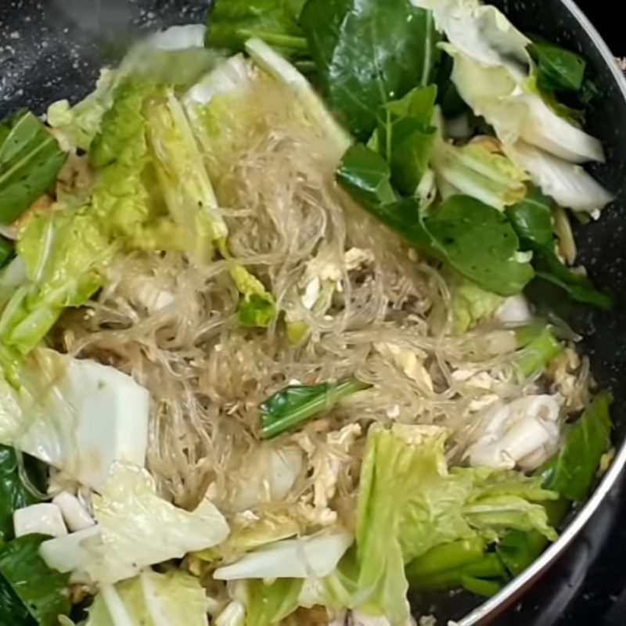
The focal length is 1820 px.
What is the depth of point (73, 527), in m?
0.685
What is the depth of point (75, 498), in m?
0.689
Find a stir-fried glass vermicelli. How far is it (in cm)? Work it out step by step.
Pixel: (315, 297)
Opposite edges: (61, 321), (585, 379)
Size in pixels = sqrt((585 - 61)^2 + (379 - 321)^2) = 527 px
True size ≈ 20.3 cm
Depth = focal length * true size / size in pixels = 1820 * 20.3 / 527 = 70.1 cm
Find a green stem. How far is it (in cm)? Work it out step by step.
Pixel: (307, 407)
Opposite edges: (261, 427), (365, 383)
Size in pixels = sqrt((365 - 261)^2 + (427 - 383)^2) = 113 px
True size ≈ 4.2 cm
Depth = focal length * true size / size in pixels = 1820 * 4.2 / 113 = 67.6 cm
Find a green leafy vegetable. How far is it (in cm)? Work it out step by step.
Pixel: (441, 225)
Opposite edges: (341, 164), (529, 278)
Size in pixels = sqrt((529 - 341)^2 + (278 - 164)^2) = 220 px
True size ≈ 8.3 cm
Depth = focal length * true size / size in pixels = 1820 * 8.3 / 220 = 68.7 cm
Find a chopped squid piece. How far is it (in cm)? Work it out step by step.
Pixel: (518, 434)
Opposite edges: (469, 462), (559, 411)
Size in pixels = sqrt((559 - 469)^2 + (462 - 411)^2) = 103 px
True size ≈ 3.9 cm
Depth = focal length * true size / size in pixels = 1820 * 3.9 / 103 = 68.9 cm
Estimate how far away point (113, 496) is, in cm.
65.0
